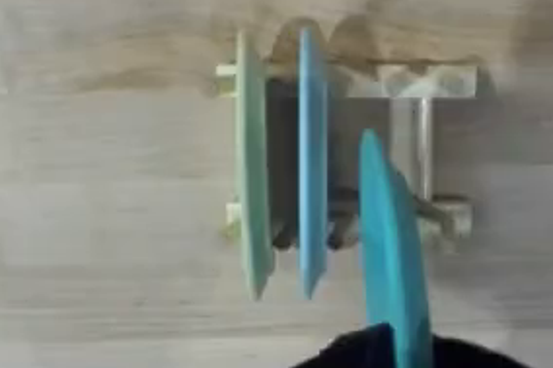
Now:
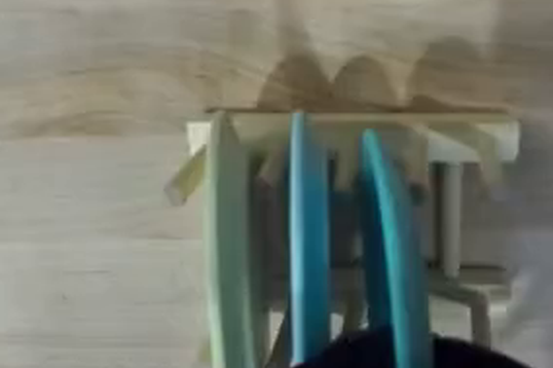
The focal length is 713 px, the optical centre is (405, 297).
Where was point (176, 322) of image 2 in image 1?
[197, 253]
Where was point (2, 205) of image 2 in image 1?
[59, 149]
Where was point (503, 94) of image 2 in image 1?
[466, 52]
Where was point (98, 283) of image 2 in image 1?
[133, 218]
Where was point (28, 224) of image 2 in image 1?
[79, 166]
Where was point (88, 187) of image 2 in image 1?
[132, 133]
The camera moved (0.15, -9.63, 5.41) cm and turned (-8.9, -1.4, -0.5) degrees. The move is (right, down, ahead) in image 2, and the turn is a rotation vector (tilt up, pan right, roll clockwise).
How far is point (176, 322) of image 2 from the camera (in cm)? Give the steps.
Same point in image 1: (197, 253)
Lens distortion: small
Without the rotation = (197, 253) rotated by (8.9, 1.4, 0.5) degrees = (212, 139)
Shift in y = 139 - 322 = -183 px
Pixels from centre = 139 - 297 = -158 px
Depth = (focal length * move down - pixels from centre * move ahead) / shift = (713 * (-9.63) - (-158) * 5.41) / (-183) = (-6866.19 - (-854.78)) / (-183) = -6011.41 / (-183) = 32.8 cm
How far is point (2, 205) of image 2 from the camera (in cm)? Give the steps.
Same point in image 1: (59, 149)
Lens distortion: small
Without the rotation = (59, 149) rotated by (8.9, 1.4, 0.5) degrees = (67, 28)
Shift in y = 28 - 205 = -177 px
Pixels from centre = 28 - 297 = -269 px
Depth = (focal length * move down - pixels from centre * move ahead) / shift = (713 * (-9.63) - (-269) * 5.41) / (-177) = (-6866.19 - (-1455.29)) / (-177) = -5410.9 / (-177) = 30.6 cm
